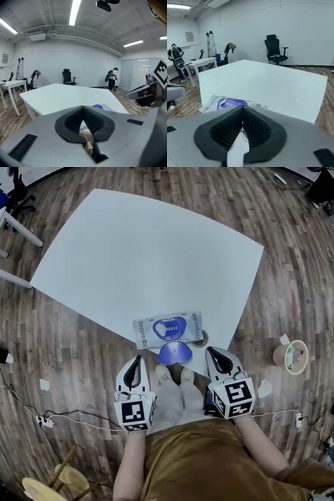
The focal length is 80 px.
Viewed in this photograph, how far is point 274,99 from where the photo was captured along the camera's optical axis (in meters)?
0.313

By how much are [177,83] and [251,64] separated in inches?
126.01

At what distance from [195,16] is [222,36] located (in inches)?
87.35

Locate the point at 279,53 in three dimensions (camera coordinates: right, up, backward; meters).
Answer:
(1.015, 0.992, -2.351)

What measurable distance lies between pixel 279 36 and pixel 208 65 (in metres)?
3.635

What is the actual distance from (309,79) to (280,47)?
94.16 inches

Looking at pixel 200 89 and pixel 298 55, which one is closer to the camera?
pixel 200 89

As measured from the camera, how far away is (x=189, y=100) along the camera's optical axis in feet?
4.877

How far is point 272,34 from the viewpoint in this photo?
210.6cm

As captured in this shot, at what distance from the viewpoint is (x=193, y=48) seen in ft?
10.018

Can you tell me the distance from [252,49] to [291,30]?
5.097 feet

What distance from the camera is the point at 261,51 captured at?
2621 millimetres

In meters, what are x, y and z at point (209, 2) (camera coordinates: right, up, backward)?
(-1.456, 2.834, -1.523)

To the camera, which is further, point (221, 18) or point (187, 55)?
point (187, 55)

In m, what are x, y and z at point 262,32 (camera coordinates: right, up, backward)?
(0.465, 1.731, -2.253)

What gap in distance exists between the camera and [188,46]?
110.55 inches

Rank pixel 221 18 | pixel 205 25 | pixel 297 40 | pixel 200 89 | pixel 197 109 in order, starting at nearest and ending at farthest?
pixel 200 89
pixel 197 109
pixel 297 40
pixel 221 18
pixel 205 25

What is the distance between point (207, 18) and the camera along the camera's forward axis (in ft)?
8.230

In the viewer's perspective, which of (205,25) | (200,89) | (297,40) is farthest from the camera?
(205,25)

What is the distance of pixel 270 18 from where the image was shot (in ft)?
6.275

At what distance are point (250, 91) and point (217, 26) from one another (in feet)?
12.227

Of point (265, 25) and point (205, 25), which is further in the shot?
point (205, 25)

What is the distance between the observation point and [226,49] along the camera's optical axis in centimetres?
240.3
